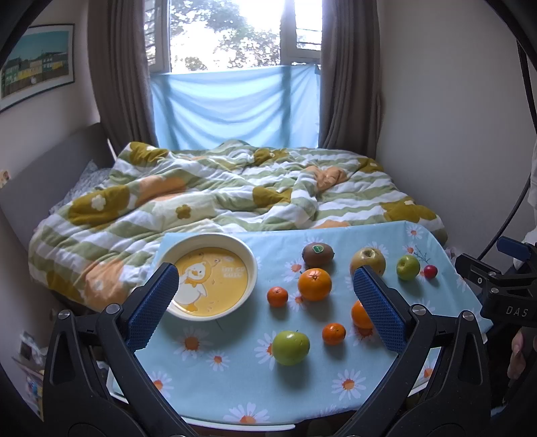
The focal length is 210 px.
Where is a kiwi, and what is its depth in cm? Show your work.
Pixel: (315, 254)
Opposite edges: (303, 260), (331, 247)
Size in the image = √((331 − 303)² + (260 − 247)²) = 31 px
True size ≈ 6.1 cm
Depth = focal length × true size ÷ size in the image = 210 × 6.1 ÷ 31 = 41.3 cm
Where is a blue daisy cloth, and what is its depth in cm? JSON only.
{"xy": [217, 370], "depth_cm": 23.0}
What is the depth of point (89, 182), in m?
0.934
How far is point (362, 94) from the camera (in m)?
1.242
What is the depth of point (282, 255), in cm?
42.6
